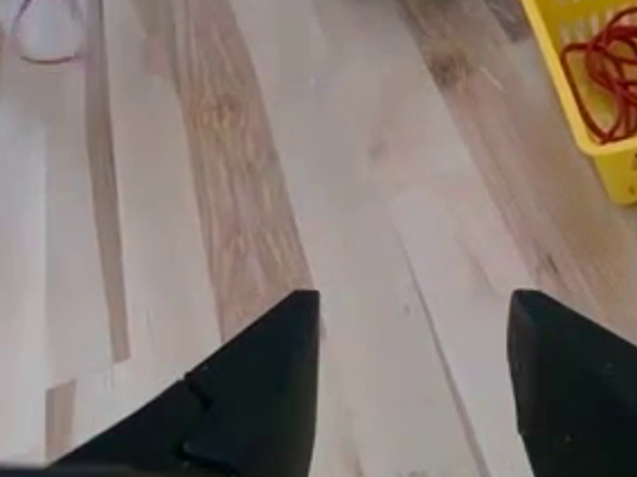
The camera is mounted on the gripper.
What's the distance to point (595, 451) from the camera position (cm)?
7.7 centimetres
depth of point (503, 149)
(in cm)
33.2 centimetres
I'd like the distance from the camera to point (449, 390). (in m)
0.283 metres
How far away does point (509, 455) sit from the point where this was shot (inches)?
10.4 inches
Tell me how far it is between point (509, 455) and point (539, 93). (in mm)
169 millimetres
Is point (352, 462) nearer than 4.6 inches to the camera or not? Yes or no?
No
